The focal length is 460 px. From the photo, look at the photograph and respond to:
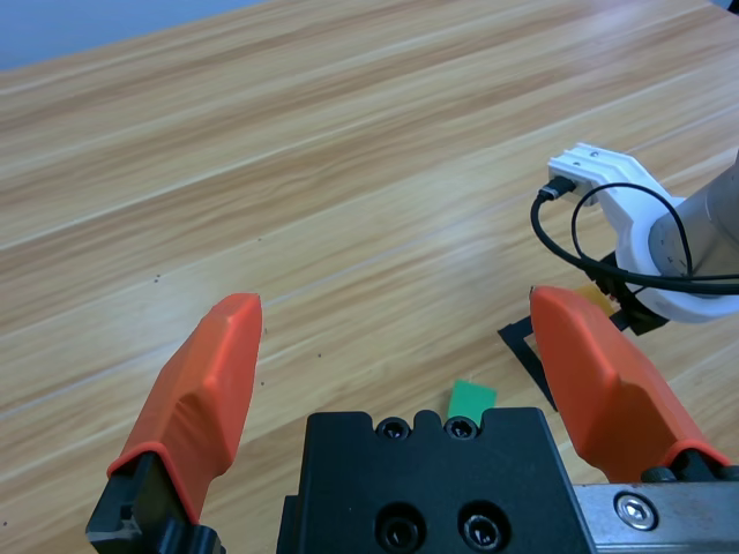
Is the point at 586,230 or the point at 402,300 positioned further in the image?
the point at 586,230

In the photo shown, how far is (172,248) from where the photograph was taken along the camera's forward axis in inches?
23.21

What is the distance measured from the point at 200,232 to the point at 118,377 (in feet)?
0.687

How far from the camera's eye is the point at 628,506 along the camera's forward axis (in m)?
0.065

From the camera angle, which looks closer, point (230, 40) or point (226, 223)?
point (226, 223)

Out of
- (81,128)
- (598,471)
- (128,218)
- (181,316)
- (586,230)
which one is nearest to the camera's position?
(598,471)

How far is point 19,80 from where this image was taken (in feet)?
2.687

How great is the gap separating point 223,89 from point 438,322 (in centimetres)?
56.5

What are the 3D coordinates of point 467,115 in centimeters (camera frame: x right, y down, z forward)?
(15.5, -25.9, 71.2)

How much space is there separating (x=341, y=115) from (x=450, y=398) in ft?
1.576

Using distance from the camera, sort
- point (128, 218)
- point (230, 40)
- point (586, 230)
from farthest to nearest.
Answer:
point (230, 40) > point (128, 218) > point (586, 230)

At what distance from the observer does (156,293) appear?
1.815 feet

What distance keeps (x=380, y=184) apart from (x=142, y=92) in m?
0.473

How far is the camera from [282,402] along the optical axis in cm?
47.3

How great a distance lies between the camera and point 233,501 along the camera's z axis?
422 mm

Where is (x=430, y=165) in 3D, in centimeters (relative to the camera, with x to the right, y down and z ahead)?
(8.9, -16.6, 65.6)

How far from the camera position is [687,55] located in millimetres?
778

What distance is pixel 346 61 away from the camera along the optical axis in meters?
0.807

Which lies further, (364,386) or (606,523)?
(364,386)

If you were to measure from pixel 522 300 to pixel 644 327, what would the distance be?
0.501ft

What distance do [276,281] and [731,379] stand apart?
50.8cm

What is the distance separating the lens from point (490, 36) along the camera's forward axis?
0.835 m

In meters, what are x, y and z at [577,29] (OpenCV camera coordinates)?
(0.390, -0.469, 0.838)
